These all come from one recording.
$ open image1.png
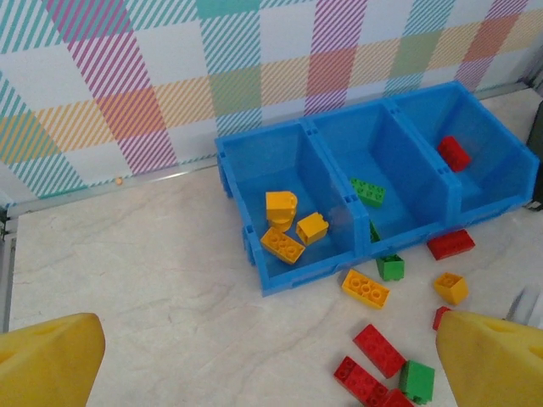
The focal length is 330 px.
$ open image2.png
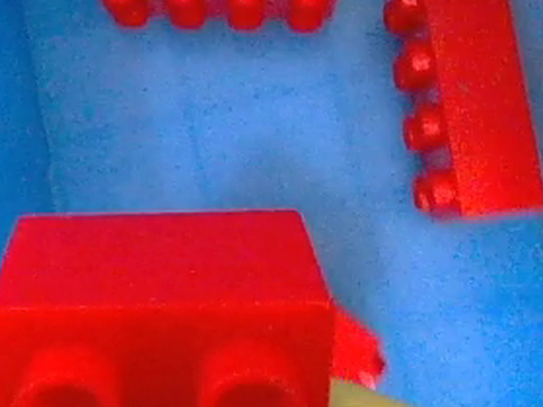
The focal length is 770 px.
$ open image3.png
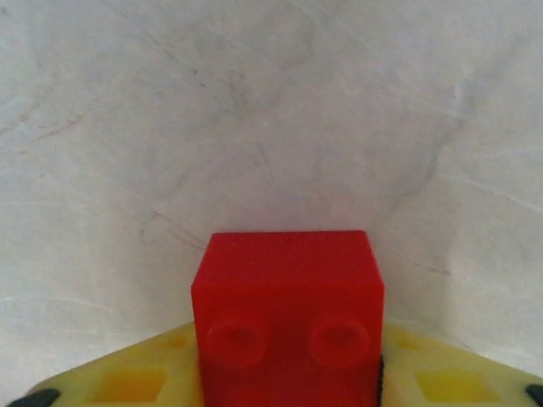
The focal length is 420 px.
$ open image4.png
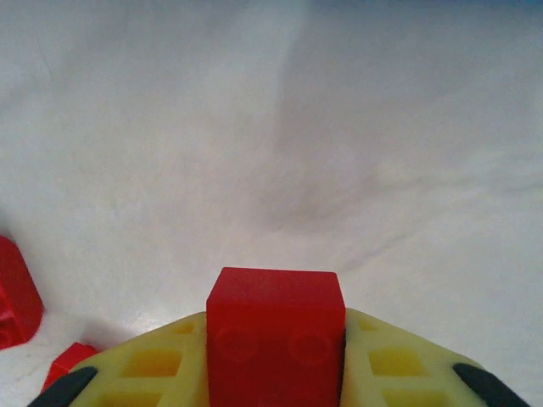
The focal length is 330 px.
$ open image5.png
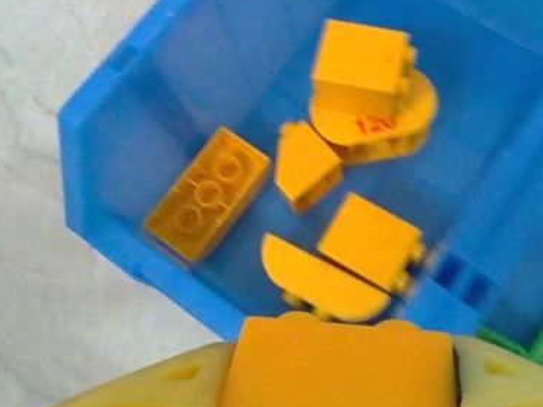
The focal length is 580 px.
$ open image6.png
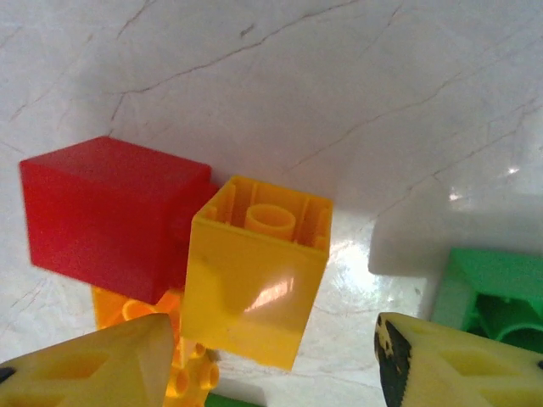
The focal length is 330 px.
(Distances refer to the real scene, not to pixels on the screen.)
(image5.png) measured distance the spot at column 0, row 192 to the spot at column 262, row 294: 16.1 cm
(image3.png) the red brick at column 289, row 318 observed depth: 7.0 cm
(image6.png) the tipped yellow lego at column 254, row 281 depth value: 8.3 cm
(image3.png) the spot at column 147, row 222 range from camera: 8.7 cm
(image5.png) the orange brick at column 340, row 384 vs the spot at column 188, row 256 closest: The orange brick at column 340, row 384
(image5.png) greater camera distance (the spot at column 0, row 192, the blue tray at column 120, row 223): The spot at column 0, row 192
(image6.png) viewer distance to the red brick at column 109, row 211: 8.1 cm
